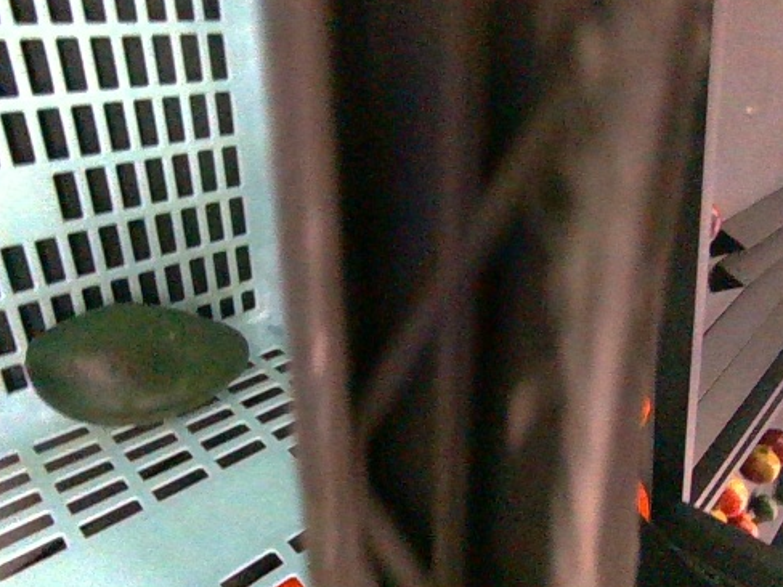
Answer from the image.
- I'm curious how wide the dark green avocado @ 138,368 is. (in m)
- around 0.056 m
- In this picture, how far from the camera is the dark green avocado @ 138,368? (in m)
- around 0.283 m
- Length of the dark green avocado @ 138,368 (longest side)? (in m)
- around 0.099 m
